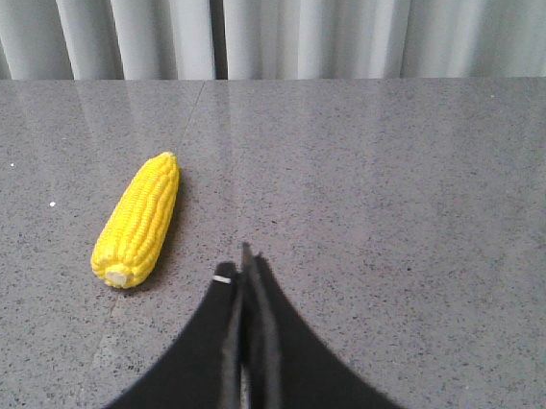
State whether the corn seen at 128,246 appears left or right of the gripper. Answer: Left
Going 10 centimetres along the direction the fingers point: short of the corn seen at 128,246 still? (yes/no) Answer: Yes
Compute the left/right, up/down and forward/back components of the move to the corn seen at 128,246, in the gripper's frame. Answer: Left 8.8 centimetres; down 11.7 centimetres; forward 22.7 centimetres
